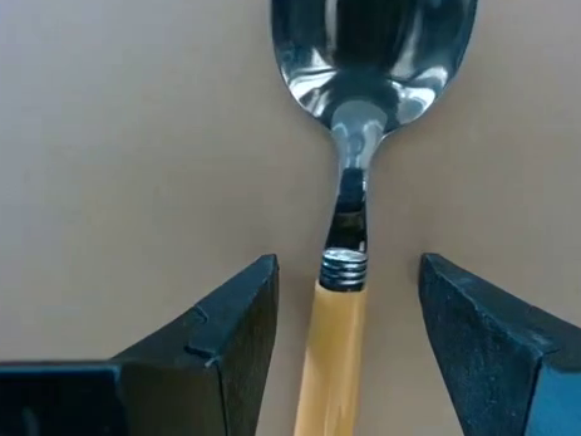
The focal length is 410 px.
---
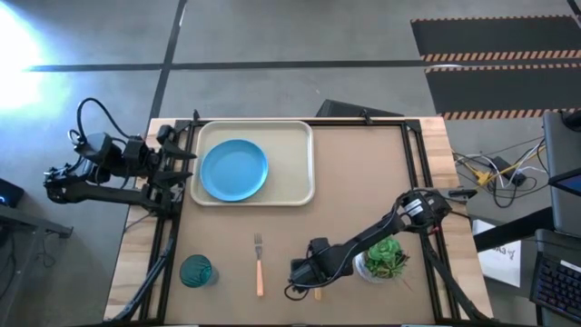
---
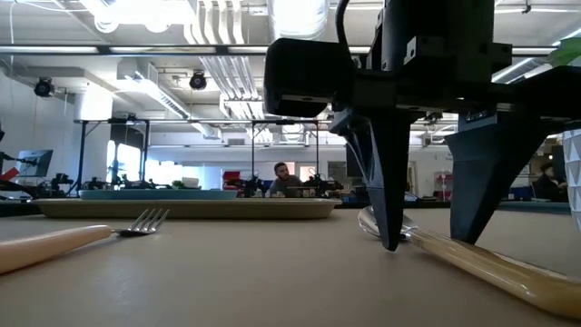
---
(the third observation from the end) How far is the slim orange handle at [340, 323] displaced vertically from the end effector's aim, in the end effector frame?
0.3 inches down.
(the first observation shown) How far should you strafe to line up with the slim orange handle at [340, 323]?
0.2 inches to the left.
